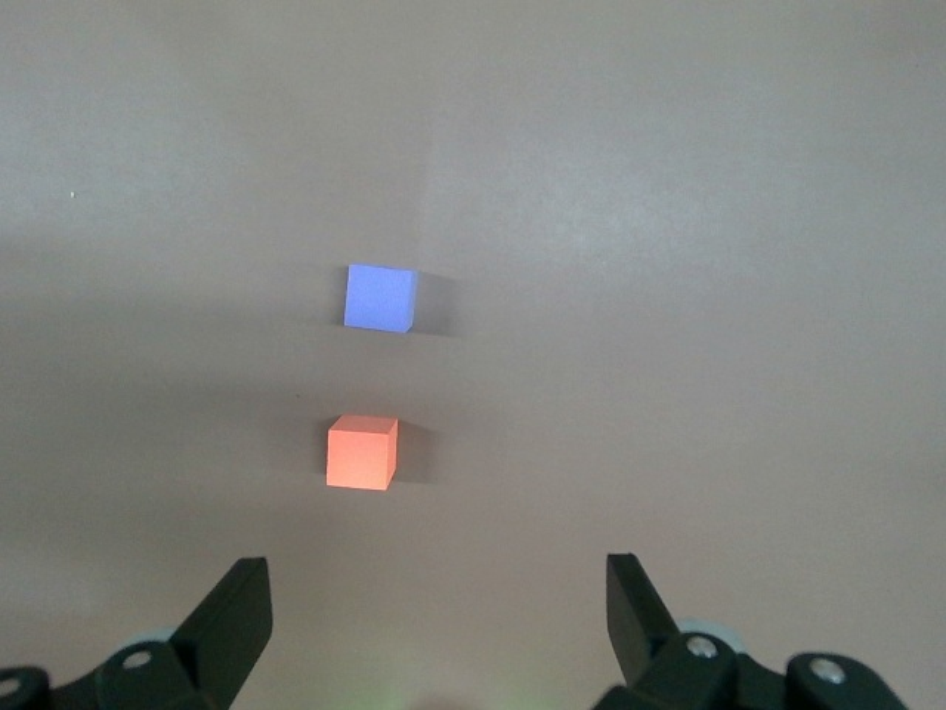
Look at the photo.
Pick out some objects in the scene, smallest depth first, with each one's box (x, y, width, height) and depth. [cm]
blue cube: [344, 265, 74, 68]; 54.4 cm
orange cube: [327, 414, 71, 76]; 57.6 cm

